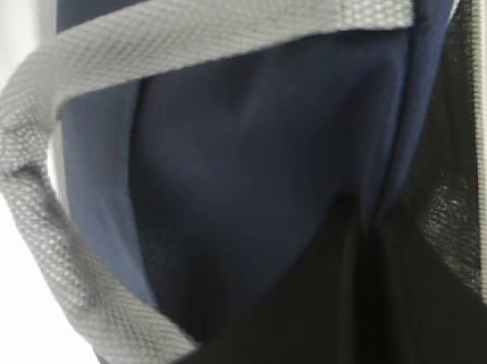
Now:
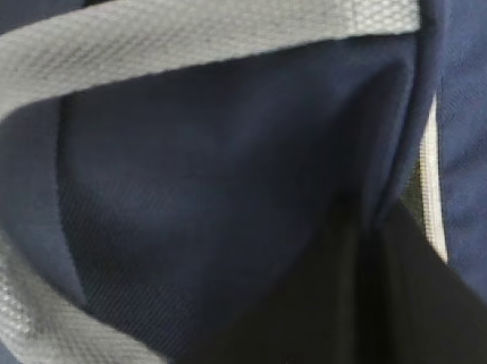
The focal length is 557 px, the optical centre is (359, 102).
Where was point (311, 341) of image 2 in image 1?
on the gripper
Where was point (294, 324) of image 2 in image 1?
on the gripper
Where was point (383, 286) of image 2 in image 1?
on the gripper
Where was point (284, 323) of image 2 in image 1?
on the gripper
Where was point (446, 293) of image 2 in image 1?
on the gripper
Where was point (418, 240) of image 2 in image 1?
on the gripper
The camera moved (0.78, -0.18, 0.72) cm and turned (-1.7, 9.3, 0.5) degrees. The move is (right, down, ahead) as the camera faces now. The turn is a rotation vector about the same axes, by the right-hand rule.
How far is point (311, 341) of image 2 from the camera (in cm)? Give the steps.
Same point in image 1: it moves with the camera, so can't triangulate
Depth by eye ≈ 6.5 cm
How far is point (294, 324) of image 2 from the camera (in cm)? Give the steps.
Same point in image 1: it moves with the camera, so can't triangulate
Depth by eye ≈ 6.9 cm
